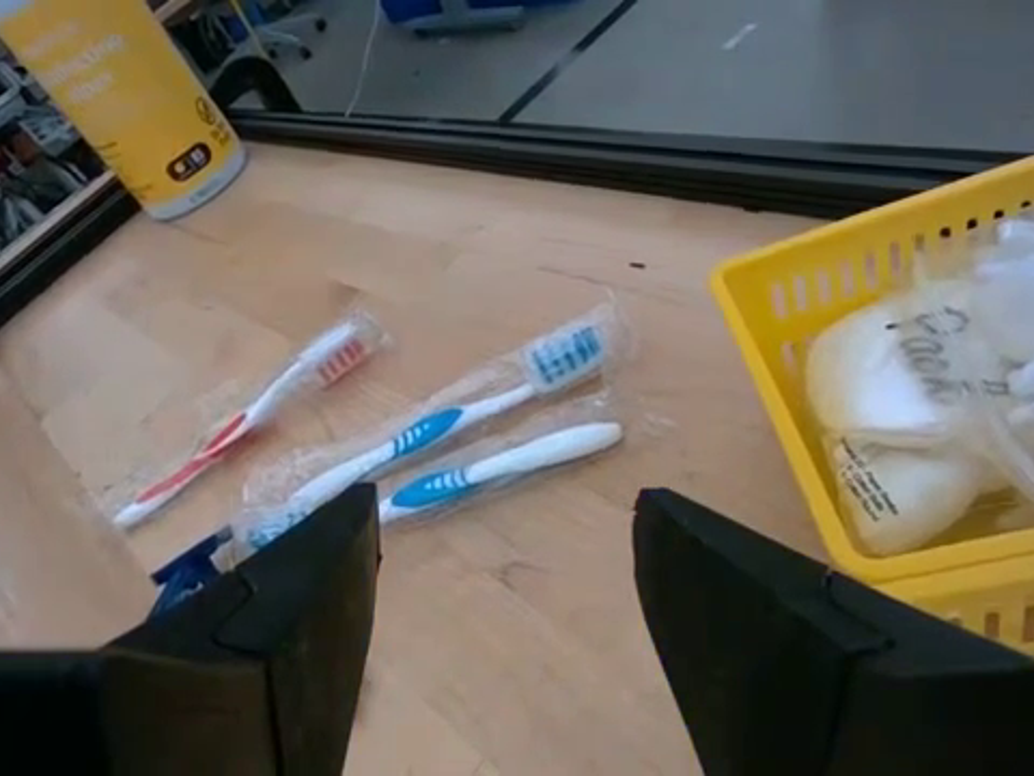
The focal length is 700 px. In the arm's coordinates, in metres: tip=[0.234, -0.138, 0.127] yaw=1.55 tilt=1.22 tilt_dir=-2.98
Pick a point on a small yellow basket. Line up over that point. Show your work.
Small yellow basket: at (776, 281)
Spot straight below the gripper: (677, 772)
Error right in the image ≈ 0.072 m
Error up in the image ≈ 0.117 m
Image right, in the arm's axes = (cos(yaw), sin(yaw)) = (cos(1.55), sin(1.55)) = (0.021, 1.000)
Image up, in the arm's axes = (-sin(yaw), cos(yaw)) = (-1.000, 0.021)
Move = error right * image right + error up * image up = 0.072 * (0.021, 1.000) + 0.117 * (-1.000, 0.021) = (-0.115, 0.074) m
New position = tip + move = (0.234, -0.138) + (-0.115, 0.074) = (0.119, -0.064) m
Distance to move = sqrt((-0.115)^2 + 0.074^2) = 0.137 m
Lined up to begin with (within 0.02 m)? 0.137 >= 0.02, so no
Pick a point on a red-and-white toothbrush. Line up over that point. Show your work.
Red-and-white toothbrush: at (248, 421)
Spot straight below the gripper: (677, 772)
Error right in the image ≈ -0.170 m
Error up in the image ≈ 0.185 m
Image right, in the arm's axes = (cos(yaw), sin(yaw)) = (cos(1.55), sin(1.55)) = (0.021, 1.000)
Image up, in the arm's axes = (-sin(yaw), cos(yaw)) = (-1.000, 0.021)
Move = error right * image right + error up * image up = -0.170 * (0.021, 1.000) + 0.185 * (-1.000, 0.021) = (-0.189, -0.166) m
New position = tip + move = (0.234, -0.138) + (-0.189, -0.166) = (0.045, -0.304) m
Distance to move = sqrt((-0.189)^2 + (-0.166)^2) = 0.252 m
Lined up to begin with (within 0.02 m)? 0.252 >= 0.02, so no
